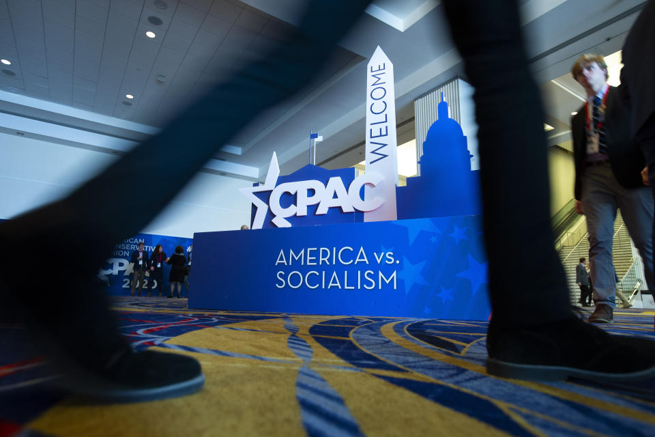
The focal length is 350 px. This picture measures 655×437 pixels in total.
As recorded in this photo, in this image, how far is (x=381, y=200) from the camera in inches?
143

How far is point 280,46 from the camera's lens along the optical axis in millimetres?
675

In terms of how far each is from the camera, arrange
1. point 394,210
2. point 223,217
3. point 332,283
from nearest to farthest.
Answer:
1. point 332,283
2. point 394,210
3. point 223,217

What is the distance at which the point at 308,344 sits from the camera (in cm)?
93

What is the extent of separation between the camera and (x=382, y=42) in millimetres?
6441

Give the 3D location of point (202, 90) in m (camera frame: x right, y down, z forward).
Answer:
(-0.20, -0.20, 0.56)

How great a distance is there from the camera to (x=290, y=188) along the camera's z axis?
399cm

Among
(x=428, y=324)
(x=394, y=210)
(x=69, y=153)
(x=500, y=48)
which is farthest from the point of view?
(x=69, y=153)

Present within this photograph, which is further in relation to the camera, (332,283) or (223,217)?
(223,217)

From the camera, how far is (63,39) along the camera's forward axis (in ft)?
22.1

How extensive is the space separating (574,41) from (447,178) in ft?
14.2

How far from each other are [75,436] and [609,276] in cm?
235

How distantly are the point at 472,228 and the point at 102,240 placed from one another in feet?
7.26

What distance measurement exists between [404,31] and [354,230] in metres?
5.00

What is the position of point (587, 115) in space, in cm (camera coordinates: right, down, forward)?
(139, -55, 188)

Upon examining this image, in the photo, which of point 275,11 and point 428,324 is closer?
point 428,324

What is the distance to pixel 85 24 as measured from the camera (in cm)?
637

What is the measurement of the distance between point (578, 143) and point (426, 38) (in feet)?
17.4

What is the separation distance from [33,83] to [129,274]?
4950mm

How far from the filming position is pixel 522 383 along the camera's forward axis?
53 cm

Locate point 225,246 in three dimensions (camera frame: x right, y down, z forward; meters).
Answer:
(-0.85, 0.23, 2.93)

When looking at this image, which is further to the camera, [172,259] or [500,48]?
[172,259]

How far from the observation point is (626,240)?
866 centimetres
